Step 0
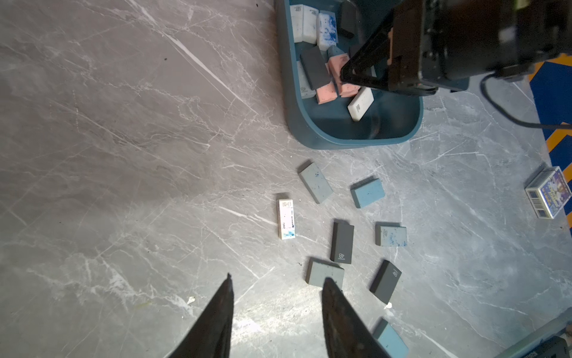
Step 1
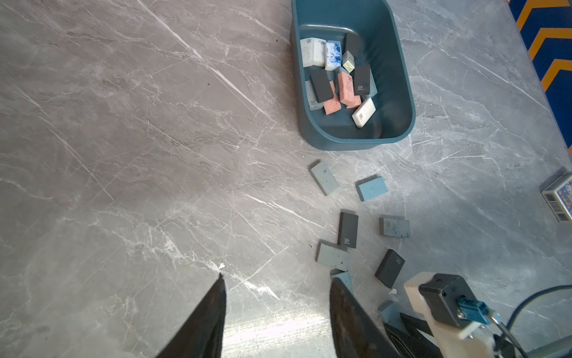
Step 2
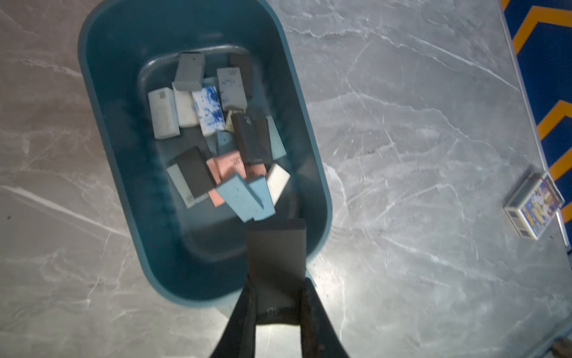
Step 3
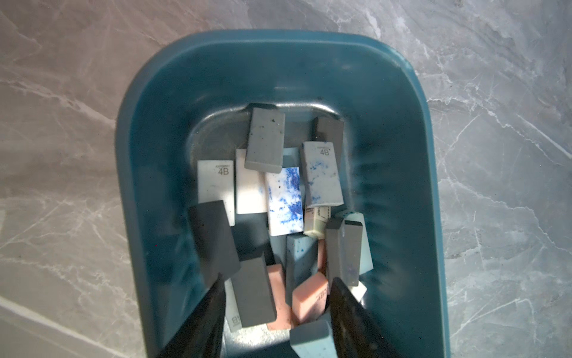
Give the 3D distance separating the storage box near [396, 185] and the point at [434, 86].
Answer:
About 5.3 inches.
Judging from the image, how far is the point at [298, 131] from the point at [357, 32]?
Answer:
About 4.1 inches.
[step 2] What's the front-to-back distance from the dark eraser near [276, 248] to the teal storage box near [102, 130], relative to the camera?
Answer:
About 2.6 inches.
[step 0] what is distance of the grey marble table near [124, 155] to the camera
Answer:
About 8.0 inches.
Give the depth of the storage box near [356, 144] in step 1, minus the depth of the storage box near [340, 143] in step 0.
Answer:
2.3 inches.
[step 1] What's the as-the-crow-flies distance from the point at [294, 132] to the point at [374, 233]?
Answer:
About 7.5 inches.
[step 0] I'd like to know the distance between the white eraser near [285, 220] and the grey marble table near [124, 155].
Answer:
About 7.0 inches.
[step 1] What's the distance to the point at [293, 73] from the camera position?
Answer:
About 13.2 inches.
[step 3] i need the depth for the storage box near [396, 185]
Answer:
About 5.6 inches.
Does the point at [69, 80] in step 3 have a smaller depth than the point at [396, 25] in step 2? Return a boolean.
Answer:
True
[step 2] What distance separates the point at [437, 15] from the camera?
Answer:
About 12.1 inches.
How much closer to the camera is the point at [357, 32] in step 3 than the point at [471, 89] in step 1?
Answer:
8.8 inches.
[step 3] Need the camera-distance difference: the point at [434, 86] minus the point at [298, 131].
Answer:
About 1.7 inches.
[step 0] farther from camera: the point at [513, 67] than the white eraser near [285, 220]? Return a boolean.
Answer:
False
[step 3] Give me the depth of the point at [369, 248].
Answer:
About 6.9 inches.
